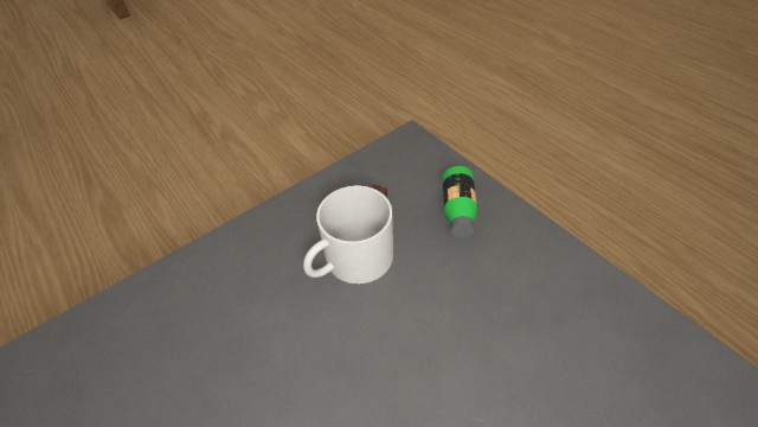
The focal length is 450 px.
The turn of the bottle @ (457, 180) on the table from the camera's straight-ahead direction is 6 degrees.
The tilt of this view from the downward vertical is 40 degrees.
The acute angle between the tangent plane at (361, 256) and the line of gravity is 0 degrees.
